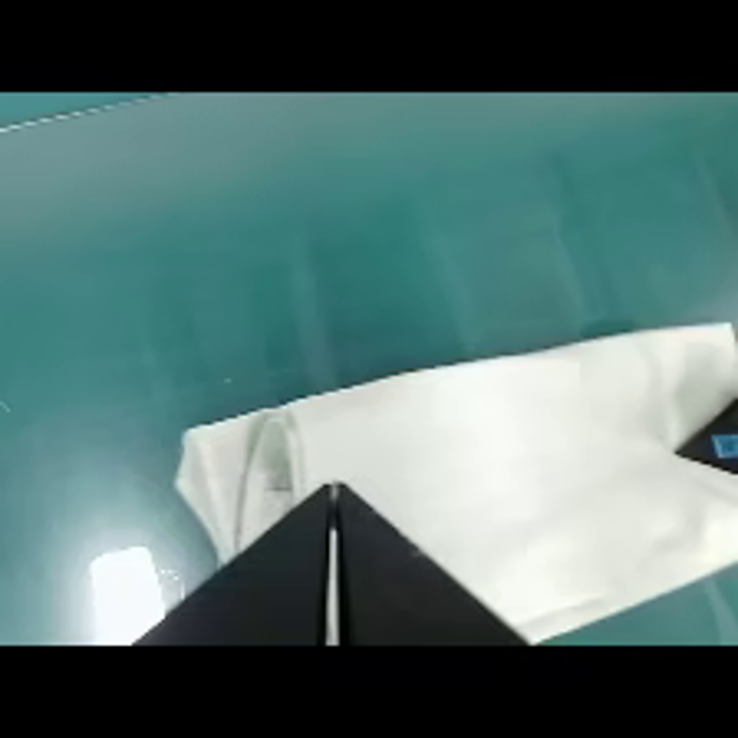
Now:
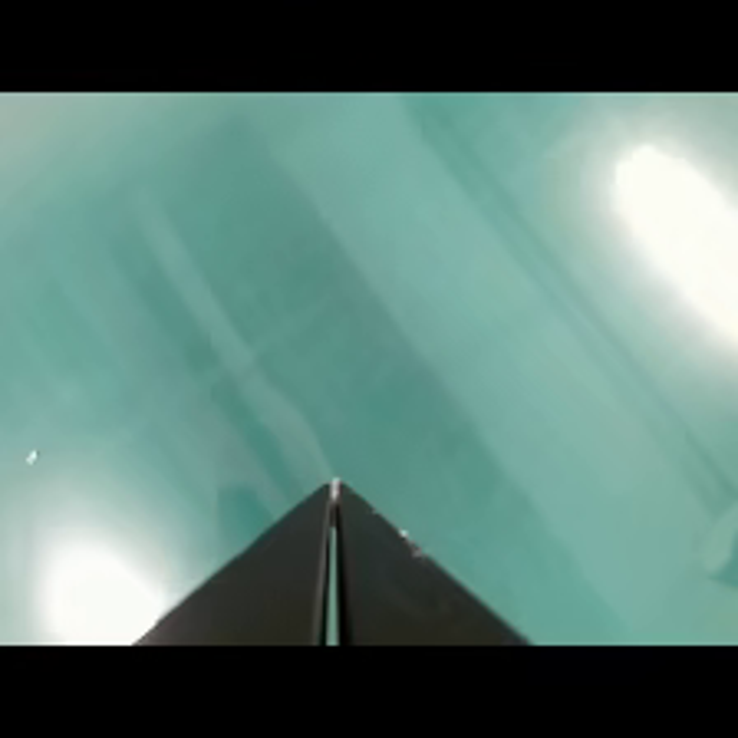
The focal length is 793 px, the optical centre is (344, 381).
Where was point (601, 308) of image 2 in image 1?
out of view
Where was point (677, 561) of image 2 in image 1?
out of view
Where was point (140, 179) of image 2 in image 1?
[478, 245]
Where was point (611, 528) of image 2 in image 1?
out of view
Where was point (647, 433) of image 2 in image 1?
out of view
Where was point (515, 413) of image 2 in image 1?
out of view
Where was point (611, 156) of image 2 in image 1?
out of view
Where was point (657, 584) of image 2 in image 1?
out of view
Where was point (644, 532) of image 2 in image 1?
out of view
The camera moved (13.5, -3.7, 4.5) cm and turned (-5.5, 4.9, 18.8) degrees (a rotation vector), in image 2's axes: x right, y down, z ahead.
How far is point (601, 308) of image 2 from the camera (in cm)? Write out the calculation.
In image 1: out of view, so can't triangulate
Depth by eye ≈ 52.2 cm
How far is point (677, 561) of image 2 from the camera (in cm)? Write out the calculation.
In image 1: out of view, so can't triangulate
Depth by eye ≈ 48.8 cm
